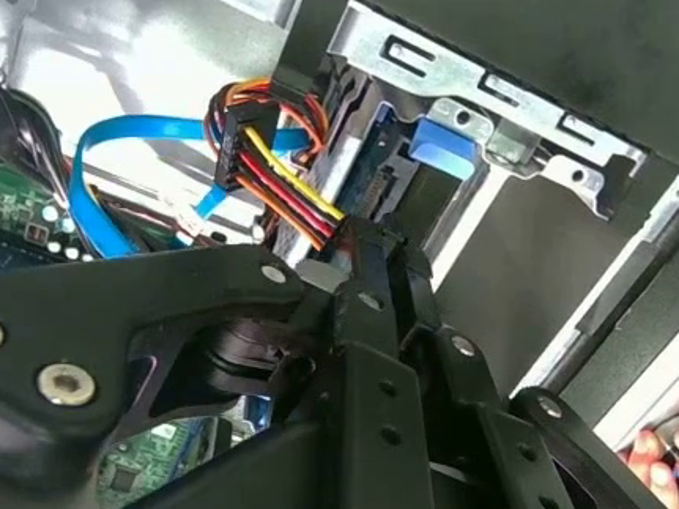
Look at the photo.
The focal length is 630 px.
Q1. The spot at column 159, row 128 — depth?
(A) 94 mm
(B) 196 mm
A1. B

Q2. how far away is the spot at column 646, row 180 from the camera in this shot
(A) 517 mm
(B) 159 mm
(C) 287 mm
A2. B

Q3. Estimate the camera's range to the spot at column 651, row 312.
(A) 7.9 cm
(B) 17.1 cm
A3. B

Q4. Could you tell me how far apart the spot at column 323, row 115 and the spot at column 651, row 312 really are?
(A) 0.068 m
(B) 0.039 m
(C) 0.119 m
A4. C

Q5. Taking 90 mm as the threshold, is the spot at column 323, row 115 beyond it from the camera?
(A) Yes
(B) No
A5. A

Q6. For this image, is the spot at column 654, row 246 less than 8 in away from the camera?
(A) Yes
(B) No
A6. A

